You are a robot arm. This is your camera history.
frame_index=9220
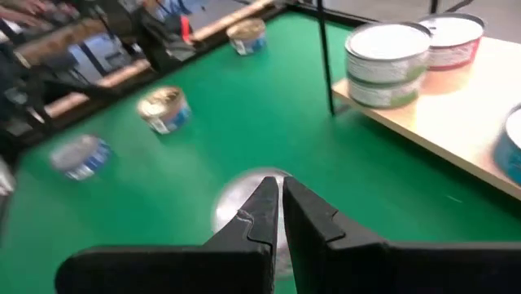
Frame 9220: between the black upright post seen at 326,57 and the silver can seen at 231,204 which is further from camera the black upright post
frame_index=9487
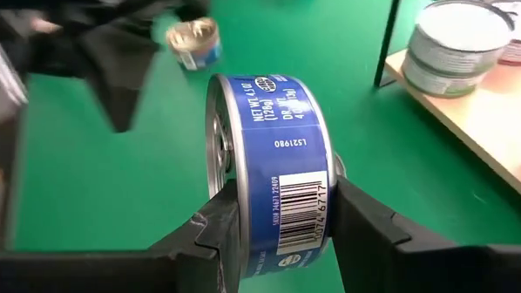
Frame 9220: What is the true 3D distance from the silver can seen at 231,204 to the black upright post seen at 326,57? approx. 0.208m
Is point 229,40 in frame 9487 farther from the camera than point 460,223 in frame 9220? yes
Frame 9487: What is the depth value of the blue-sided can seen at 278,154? approx. 0.088m
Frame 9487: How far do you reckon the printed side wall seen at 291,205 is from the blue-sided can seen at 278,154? approx. 0.016m
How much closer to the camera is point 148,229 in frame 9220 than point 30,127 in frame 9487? 0.119m
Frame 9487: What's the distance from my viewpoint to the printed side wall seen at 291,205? approx. 0.087m
